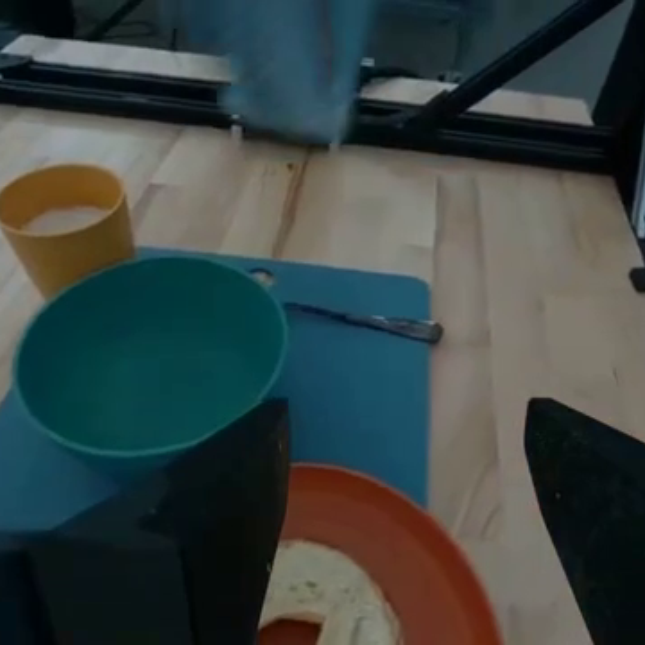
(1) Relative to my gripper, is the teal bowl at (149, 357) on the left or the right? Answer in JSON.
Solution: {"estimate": "left"}
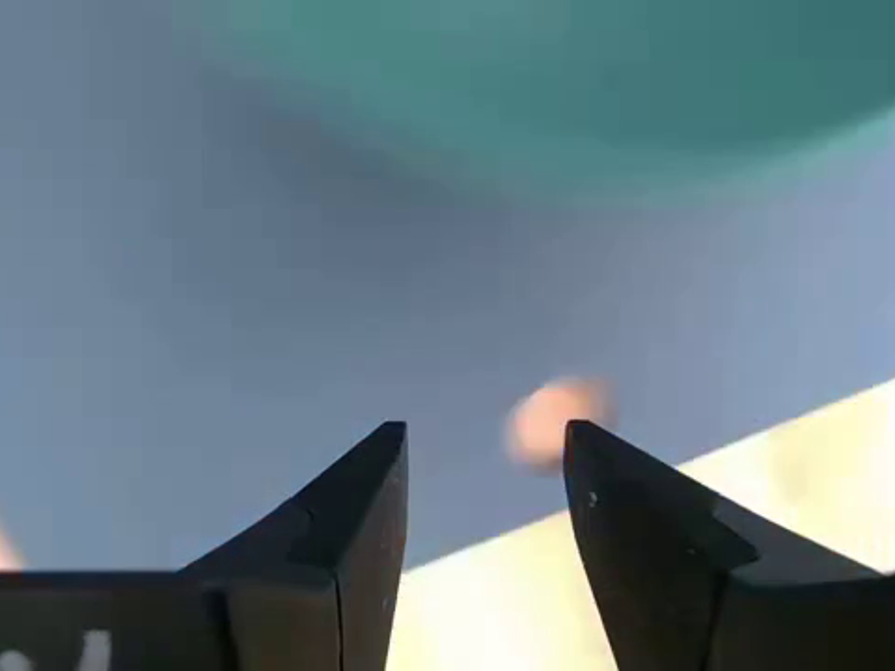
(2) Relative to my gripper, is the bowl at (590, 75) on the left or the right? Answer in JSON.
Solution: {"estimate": "right"}
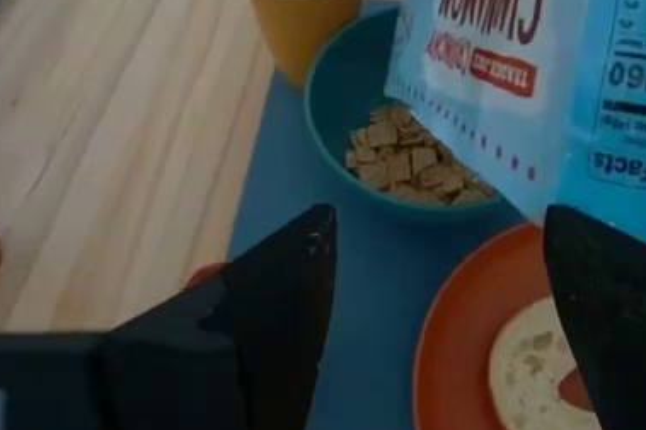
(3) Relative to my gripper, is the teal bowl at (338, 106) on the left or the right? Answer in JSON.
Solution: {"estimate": "left"}
